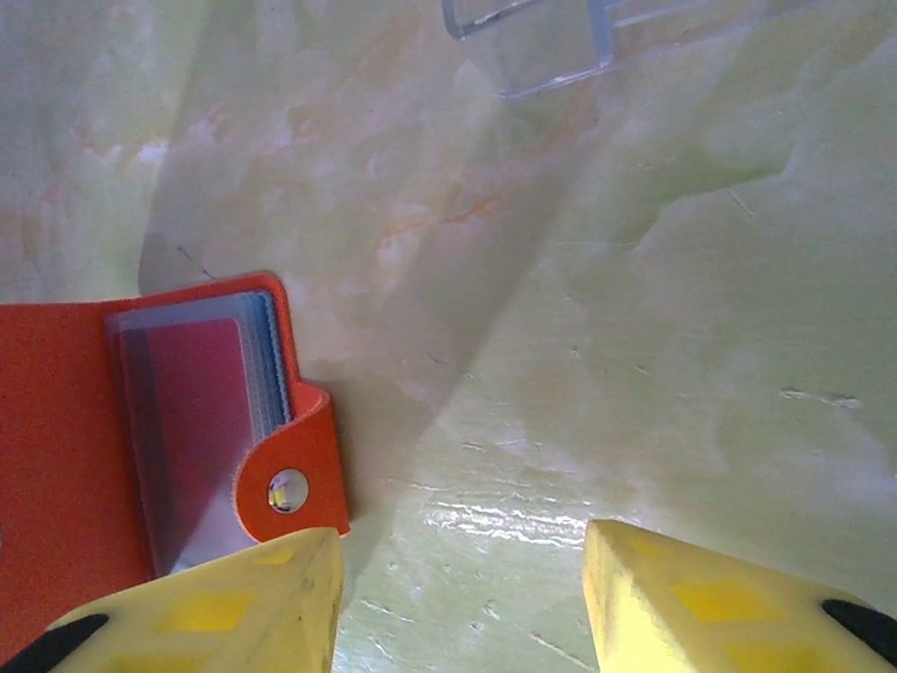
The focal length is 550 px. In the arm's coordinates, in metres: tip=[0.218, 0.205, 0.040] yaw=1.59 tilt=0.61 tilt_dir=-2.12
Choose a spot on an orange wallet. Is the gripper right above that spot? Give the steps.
Orange wallet: pixel (73, 522)
Going straight down, the gripper lands at: (530, 490)
Error right in the image ≈ -0.117 m
Error up in the image ≈ -0.018 m
Image right, in the arm's axes = (cos(yaw), sin(yaw)) = (cos(1.59), sin(1.59)) = (-0.019, 1.000)
Image up, in the arm's axes = (-sin(yaw), cos(yaw)) = (-1.000, -0.019)
Move = error right × image right + error up × image up = -0.117 × (-0.019, 1.000) + (-0.018) × (-1.000, -0.019) = (0.020, -0.117) m
Goal = tip + move = (0.218, 0.205) + (0.020, -0.117) = (0.238, 0.088) m
Distance to move = √(0.020² + (-0.117)²) = 0.119 m
Lined up (within 0.02 m)? 0.119 ≥ 0.02, so no
